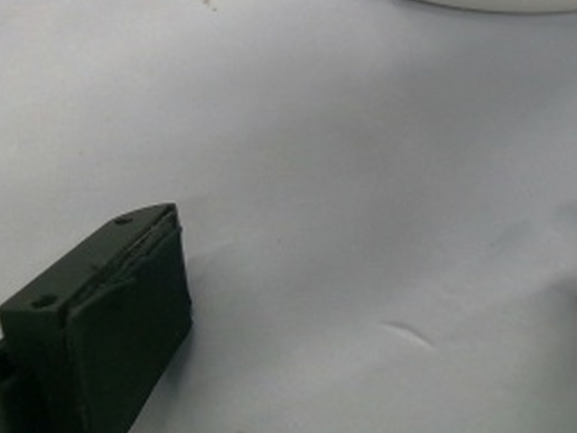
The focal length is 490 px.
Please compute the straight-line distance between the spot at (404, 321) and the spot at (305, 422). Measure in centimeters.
The distance is about 2.8 cm.
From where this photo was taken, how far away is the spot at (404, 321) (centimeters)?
9.7 cm from the camera.
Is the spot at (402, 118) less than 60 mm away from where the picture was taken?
no
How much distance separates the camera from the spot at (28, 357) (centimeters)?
That's 6.6 cm.
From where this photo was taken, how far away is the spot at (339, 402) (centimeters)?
Roughly 9.2 cm from the viewpoint.
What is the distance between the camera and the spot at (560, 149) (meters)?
The camera is 0.111 m from the spot at (560, 149).
